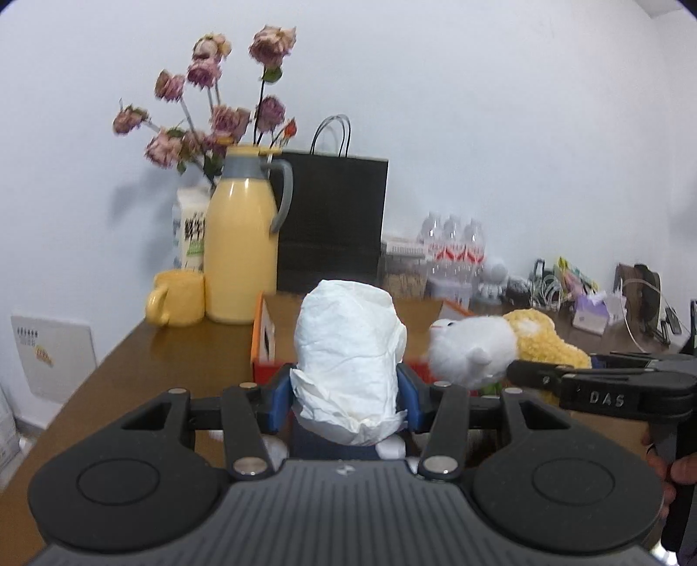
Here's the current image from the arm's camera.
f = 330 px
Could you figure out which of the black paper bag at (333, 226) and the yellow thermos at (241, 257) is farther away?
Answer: The black paper bag
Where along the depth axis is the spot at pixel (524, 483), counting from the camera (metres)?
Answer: 0.05 m
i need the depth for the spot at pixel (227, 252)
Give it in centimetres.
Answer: 52 cm
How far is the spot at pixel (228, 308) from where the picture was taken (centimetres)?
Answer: 55 cm
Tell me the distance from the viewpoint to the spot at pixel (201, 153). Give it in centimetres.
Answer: 59 cm
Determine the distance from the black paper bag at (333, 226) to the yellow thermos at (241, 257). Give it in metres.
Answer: 0.23 m
